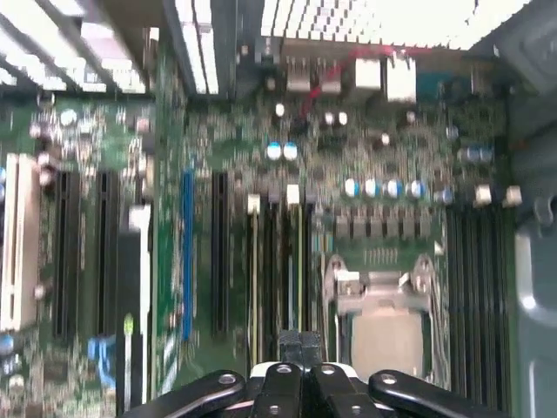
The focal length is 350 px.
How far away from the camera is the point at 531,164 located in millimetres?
209

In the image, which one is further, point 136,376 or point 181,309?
point 181,309

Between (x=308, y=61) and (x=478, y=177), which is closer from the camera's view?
(x=308, y=61)

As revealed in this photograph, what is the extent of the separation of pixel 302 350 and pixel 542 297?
16.2 cm

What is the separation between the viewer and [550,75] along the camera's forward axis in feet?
0.538

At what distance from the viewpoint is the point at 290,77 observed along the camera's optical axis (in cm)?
19.2

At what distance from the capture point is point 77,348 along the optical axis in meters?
0.184

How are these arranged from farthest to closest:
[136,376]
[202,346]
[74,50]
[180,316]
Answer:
[202,346], [180,316], [74,50], [136,376]

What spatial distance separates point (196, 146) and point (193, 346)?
4.44 inches

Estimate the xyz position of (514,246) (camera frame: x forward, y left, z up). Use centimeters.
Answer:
(22.1, -15.4, -2.1)

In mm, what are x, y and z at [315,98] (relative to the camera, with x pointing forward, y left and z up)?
(200, -22, 67)

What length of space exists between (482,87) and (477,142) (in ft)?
0.124

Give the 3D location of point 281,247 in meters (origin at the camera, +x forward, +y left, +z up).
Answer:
(0.198, -0.003, -0.019)

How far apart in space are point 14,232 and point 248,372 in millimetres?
142

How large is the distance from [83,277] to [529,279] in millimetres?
265

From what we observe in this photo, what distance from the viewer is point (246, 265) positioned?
19.7 centimetres

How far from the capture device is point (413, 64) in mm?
186

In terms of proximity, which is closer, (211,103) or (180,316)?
(180,316)

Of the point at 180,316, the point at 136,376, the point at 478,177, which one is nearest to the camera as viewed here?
the point at 136,376

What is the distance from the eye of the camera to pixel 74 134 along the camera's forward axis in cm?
19.0

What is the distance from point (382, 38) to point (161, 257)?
149mm

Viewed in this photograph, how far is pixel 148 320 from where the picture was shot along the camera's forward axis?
4.90 inches

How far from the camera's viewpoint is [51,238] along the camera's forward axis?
0.605 feet
